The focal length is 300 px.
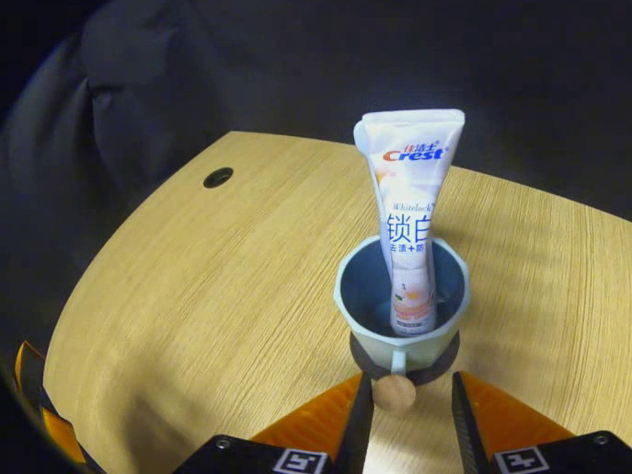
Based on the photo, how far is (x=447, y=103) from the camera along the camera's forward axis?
0.301m

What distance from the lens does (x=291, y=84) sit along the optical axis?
1.371ft

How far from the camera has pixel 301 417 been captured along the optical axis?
0.102 meters

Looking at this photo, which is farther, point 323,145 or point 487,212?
point 323,145

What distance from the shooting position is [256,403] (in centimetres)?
25.0

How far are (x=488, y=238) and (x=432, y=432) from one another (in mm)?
246

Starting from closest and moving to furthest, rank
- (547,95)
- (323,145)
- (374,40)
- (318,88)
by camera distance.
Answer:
(547,95) < (374,40) < (318,88) < (323,145)

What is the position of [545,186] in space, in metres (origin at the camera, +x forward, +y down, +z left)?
(0.304, -0.086, -0.302)

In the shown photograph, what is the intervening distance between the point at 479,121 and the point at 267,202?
1.051 feet

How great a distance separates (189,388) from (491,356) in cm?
32.9

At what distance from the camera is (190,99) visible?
0.539 metres

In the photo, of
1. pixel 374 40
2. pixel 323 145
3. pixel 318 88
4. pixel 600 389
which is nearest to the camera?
pixel 600 389

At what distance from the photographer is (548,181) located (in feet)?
0.968

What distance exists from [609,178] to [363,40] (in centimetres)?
36.8

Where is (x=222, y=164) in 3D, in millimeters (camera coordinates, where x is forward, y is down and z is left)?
(556, -161, 195)

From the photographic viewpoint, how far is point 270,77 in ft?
1.399

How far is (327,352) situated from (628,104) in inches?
17.00

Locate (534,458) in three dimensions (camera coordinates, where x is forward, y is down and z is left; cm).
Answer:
(4.2, 7.2, -5.4)

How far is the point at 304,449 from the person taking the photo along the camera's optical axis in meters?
0.077

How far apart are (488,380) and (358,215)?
26.6 centimetres

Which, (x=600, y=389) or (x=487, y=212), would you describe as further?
(x=487, y=212)

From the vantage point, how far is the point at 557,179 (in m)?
0.283

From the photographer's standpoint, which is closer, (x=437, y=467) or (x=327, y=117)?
(x=437, y=467)
